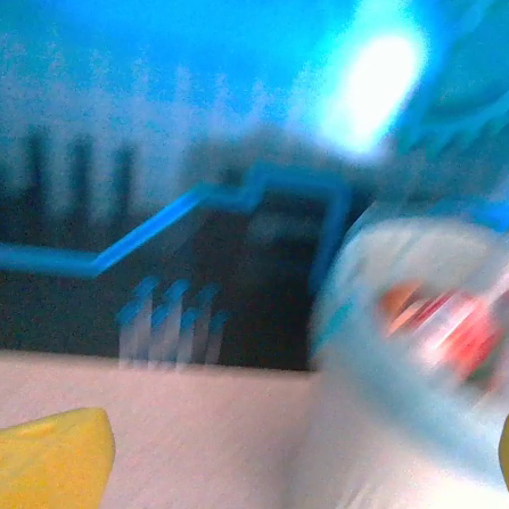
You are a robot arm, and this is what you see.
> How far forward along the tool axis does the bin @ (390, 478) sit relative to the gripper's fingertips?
12.7 cm
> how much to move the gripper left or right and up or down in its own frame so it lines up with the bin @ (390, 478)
right by 5.6 cm and down by 17.5 cm
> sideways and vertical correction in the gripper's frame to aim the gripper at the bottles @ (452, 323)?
right by 11.0 cm and down by 11.1 cm
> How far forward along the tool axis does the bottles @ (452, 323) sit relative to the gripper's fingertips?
21.1 cm
